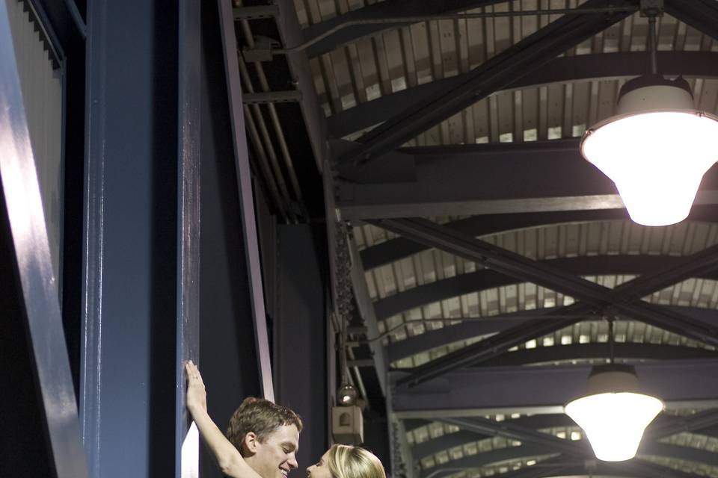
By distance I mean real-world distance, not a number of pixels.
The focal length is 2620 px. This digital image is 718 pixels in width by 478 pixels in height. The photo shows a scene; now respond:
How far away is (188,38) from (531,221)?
53.4ft

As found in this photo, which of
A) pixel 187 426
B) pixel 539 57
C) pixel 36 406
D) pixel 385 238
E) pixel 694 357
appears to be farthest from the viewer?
pixel 694 357

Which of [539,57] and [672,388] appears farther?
[672,388]

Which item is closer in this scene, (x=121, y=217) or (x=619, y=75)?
(x=121, y=217)

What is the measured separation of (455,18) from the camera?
16375 millimetres

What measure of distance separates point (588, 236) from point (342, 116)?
801cm

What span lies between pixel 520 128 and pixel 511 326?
7.77m

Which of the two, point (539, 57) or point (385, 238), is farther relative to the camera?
point (385, 238)

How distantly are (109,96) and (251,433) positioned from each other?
116cm

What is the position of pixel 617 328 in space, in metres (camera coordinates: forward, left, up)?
(33.16, -3.27, -1.13)

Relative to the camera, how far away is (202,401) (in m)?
7.55

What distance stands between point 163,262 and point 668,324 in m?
17.4

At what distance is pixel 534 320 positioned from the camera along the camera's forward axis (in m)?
27.8

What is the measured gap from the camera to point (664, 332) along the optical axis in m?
33.3

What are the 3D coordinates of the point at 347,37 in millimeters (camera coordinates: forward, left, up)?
(17328, 77, 1333)

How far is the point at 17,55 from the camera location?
25.6 feet

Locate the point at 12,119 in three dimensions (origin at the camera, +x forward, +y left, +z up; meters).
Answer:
(4.14, 0.55, 0.19)

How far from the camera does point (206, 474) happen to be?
9672mm

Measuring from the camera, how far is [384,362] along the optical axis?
98.6 feet

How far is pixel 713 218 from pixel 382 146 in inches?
235

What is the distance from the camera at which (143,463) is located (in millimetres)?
7180

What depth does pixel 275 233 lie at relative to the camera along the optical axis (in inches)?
785

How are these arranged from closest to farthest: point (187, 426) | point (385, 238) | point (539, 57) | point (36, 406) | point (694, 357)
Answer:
point (36, 406) < point (187, 426) < point (539, 57) < point (385, 238) < point (694, 357)
